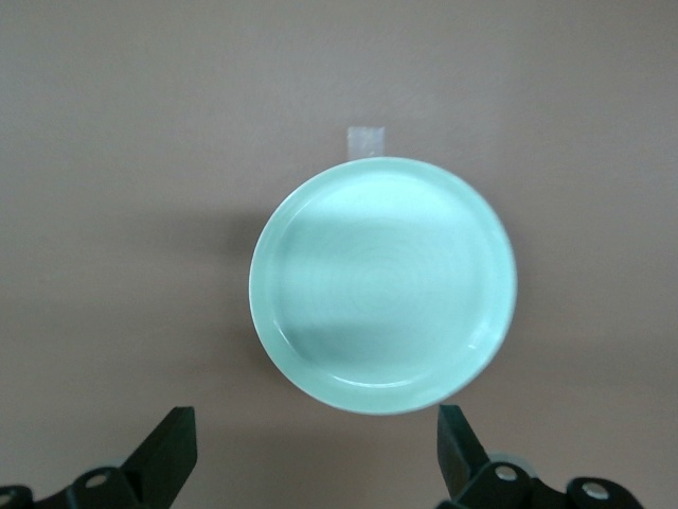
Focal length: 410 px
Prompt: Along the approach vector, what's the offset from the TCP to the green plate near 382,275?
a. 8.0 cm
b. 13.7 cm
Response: b. 13.7 cm

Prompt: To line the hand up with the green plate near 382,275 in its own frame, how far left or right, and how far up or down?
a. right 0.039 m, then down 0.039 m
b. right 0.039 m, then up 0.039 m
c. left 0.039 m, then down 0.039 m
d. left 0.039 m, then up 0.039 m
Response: b. right 0.039 m, then up 0.039 m

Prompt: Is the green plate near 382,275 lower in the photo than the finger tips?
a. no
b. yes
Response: a. no

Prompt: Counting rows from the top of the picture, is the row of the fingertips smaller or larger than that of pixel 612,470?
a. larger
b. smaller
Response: b. smaller

